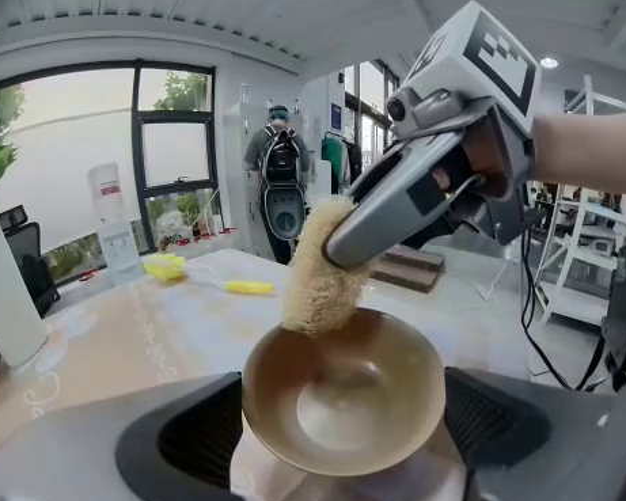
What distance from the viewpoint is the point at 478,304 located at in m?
1.45

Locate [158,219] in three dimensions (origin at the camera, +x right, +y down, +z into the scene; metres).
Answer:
(-1.806, -0.393, 2.155)

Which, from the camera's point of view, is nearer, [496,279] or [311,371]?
[311,371]

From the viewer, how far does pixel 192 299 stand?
0.28 metres

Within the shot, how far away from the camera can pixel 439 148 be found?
91 millimetres

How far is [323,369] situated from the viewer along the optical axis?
0.14m

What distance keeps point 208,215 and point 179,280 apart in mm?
2440

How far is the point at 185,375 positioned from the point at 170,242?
2.48m

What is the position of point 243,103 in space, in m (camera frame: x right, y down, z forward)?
(-0.756, -1.541, 1.924)

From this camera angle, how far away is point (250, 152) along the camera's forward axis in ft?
6.86

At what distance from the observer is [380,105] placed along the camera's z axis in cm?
526.3

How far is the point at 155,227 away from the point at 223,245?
2.774 feet

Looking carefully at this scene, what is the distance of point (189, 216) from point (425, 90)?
2.86m

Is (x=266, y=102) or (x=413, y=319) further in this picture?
(x=266, y=102)

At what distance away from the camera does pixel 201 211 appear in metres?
2.53

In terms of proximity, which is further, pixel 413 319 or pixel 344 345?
pixel 413 319

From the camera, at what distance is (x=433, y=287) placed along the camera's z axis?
1819mm
